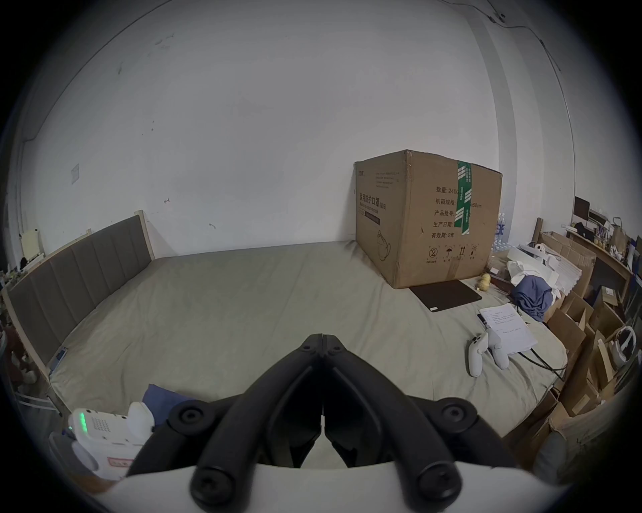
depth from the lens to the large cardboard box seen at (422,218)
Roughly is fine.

It's about 58 centimetres away.

